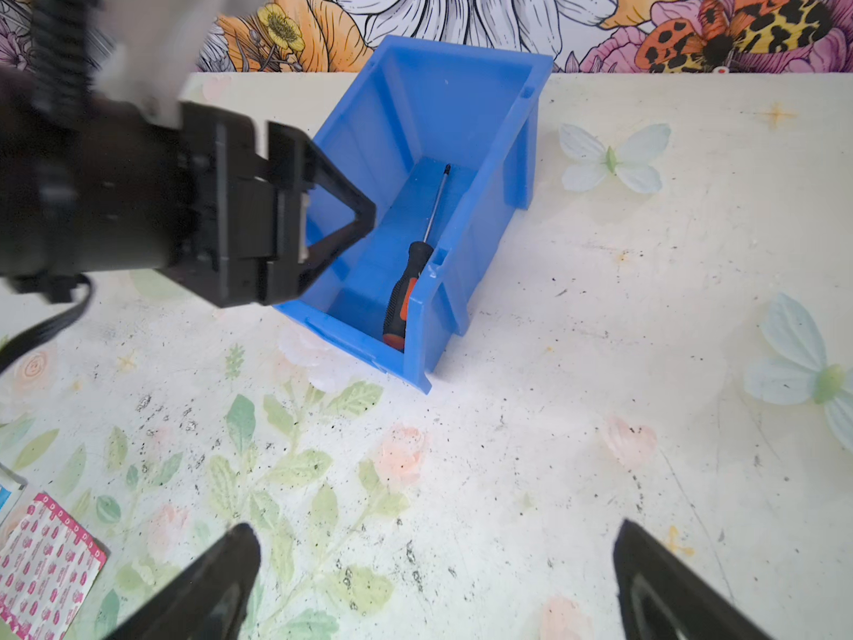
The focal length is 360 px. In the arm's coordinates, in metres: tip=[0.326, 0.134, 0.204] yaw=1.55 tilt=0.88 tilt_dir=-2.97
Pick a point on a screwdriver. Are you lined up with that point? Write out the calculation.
Screwdriver: at (420, 248)
Going straight down, the gripper lands at: (491, 507)
Offset right in the image ≈ -0.049 m
Offset up in the image ≈ 0.206 m
Image right, in the arm's axes = (cos(yaw), sin(yaw)) = (cos(1.55), sin(1.55)) = (0.021, 1.000)
Image up, in the arm's axes = (-sin(yaw), cos(yaw)) = (-1.000, 0.021)
Move = offset right · image right + offset up · image up = -0.049 · (0.021, 1.000) + 0.206 · (-1.000, 0.021) = (-0.207, -0.045) m
Target = tip + move = (0.326, 0.134) + (-0.207, -0.045) = (0.119, 0.089) m
Length of the move = √((-0.207)² + (-0.045)²) = 0.212 m
Lined up (within 0.02 m)? 0.212 ≥ 0.02, so no
